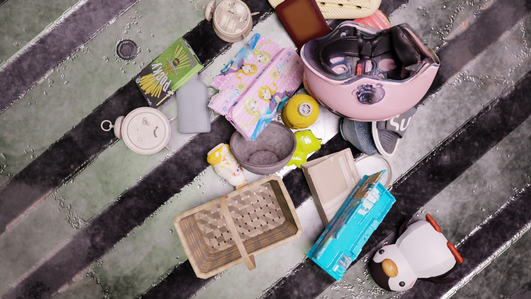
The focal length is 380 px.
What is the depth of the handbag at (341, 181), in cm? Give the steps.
Edge pixels: (311, 196), (391, 165)
Real span across the line of sight ≈ 19.7 cm
Span in the image = √((391 - 311)² + (196 - 165)²) = 86 px
Depth = focal length · real span / span in the image = 380 · 19.7 / 86 = 87.0 cm
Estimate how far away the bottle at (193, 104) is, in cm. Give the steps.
Edge pixels: (196, 74), (199, 132)
Real span across the line of sight ≈ 13.3 cm
Span in the image = √((199 - 196)² + (132 - 74)²) = 58 px
Depth = focal length · real span / span in the image = 380 · 13.3 / 58 = 87.1 cm
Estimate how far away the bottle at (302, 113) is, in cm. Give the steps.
Edge pixels: (281, 112), (319, 112)
Real span across the line of sight ≈ 8.2 cm
Span in the image = 319 - 281 = 38 px
Depth = focal length · real span / span in the image = 380 · 8.2 / 38 = 82.0 cm
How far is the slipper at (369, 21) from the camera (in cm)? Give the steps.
Edge pixels: (304, 87), (384, 13)
Real span across the line of sight ≈ 24.9 cm
Span in the image = √((384 - 304)² + (87 - 13)²) = 109 px
Depth = focal length · real span / span in the image = 380 · 24.9 / 109 = 86.8 cm
